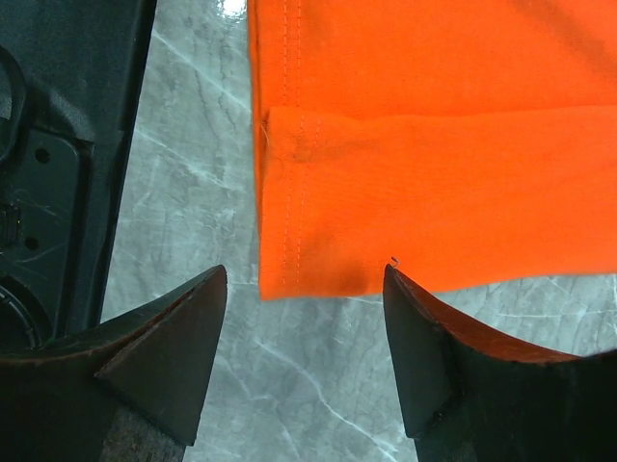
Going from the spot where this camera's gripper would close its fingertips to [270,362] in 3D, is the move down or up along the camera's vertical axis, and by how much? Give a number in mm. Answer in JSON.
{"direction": "down", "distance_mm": 52}

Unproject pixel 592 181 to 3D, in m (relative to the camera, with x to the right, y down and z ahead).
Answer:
(0.133, -0.023, 0.181)

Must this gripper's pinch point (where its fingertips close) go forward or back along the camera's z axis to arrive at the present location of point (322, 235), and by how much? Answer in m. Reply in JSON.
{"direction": "forward", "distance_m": 0.029}

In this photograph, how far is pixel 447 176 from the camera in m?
0.176

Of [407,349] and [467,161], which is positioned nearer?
[407,349]

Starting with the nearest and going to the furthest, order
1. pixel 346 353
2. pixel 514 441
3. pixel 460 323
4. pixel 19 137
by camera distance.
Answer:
1. pixel 514 441
2. pixel 460 323
3. pixel 19 137
4. pixel 346 353

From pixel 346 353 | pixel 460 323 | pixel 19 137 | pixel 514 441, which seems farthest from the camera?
pixel 346 353

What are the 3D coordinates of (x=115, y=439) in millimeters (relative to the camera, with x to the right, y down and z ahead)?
(-39, 40, 72)

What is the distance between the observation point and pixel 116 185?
0.171m

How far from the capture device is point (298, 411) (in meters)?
0.210

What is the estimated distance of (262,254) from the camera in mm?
177

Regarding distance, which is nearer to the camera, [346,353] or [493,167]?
[493,167]

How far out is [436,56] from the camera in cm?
16.3

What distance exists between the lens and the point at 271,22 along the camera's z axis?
154 millimetres

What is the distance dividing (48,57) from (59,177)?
49 mm

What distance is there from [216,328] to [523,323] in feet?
0.535

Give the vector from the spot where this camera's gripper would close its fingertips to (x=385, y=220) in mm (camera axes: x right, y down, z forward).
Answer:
(38, -22, 30)

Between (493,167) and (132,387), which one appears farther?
(493,167)

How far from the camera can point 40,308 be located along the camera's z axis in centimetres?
17.4

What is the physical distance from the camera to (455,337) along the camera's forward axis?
79 mm

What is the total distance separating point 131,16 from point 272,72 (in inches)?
2.38

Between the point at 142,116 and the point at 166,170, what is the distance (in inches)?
0.98

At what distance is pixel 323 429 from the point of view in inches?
8.45

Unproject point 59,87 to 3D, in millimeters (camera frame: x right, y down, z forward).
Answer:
(-108, -60, 157)

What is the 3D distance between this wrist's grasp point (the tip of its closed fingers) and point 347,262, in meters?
0.040

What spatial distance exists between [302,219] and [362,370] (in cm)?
9.2

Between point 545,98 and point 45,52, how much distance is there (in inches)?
8.48
